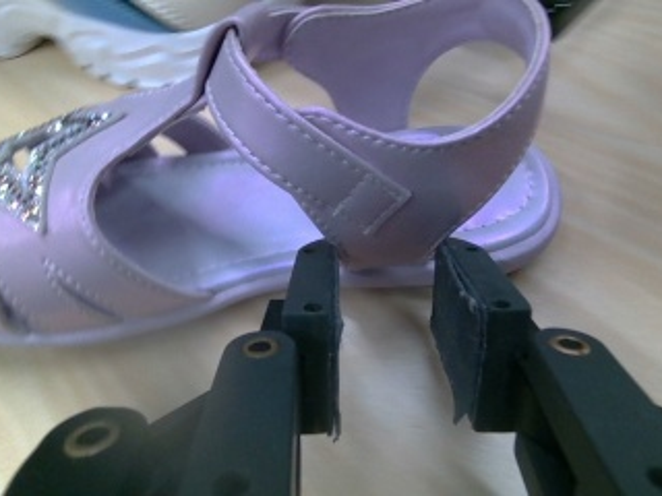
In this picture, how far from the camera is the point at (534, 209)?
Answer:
11.1 centimeters.
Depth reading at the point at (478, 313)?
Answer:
7.2 centimeters.
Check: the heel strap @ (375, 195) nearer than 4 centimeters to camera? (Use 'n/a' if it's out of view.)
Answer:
No.
